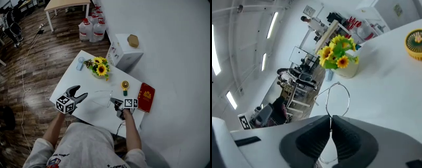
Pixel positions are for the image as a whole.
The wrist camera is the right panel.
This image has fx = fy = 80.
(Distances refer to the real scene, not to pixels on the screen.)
(1) Say how far the spot at (287, 16) is from the spot at (273, 80). Round it.
Solution: About 4.0 m.
(2) Of the spot at (350, 32) and the spot at (287, 16), which one is farther from the camera?
Solution: The farther one is the spot at (287, 16).
(3) Which of the two, the spot at (275, 111) or the spot at (273, 80), is further from the camera?
Solution: It's the spot at (273, 80).
(4) Estimate depth: the spot at (346, 79). Round it.
Solution: Close to 0.4 m.
